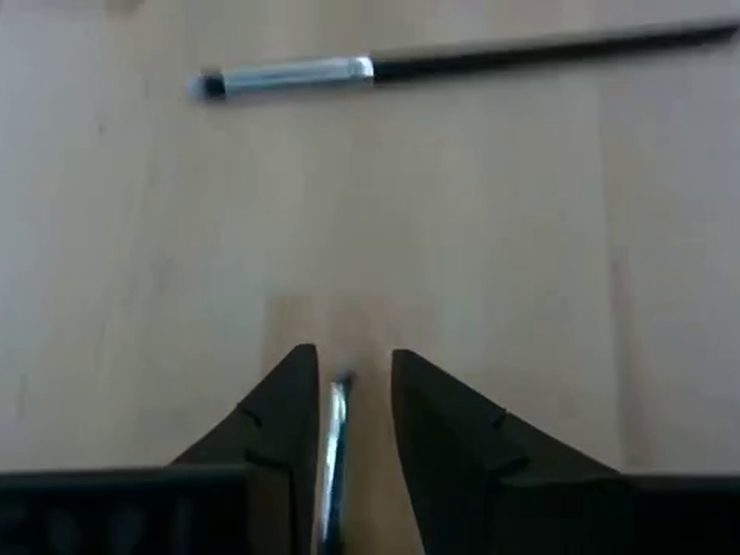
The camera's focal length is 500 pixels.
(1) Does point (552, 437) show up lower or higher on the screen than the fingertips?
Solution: Lower.
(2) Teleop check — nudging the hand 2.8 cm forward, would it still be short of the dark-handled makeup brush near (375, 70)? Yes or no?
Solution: Yes.
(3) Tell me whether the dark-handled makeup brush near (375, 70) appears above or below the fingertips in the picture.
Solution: Above.
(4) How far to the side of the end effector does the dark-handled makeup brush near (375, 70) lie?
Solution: Right 0.6 cm.
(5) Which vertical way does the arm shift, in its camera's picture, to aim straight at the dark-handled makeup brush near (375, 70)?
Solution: Up.
